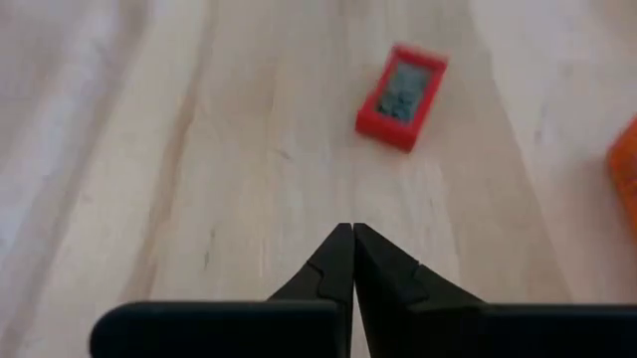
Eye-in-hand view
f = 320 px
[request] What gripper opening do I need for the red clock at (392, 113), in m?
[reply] 0.034 meters
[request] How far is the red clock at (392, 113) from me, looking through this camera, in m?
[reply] 0.184 meters
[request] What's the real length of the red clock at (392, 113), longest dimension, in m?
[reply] 0.060 meters
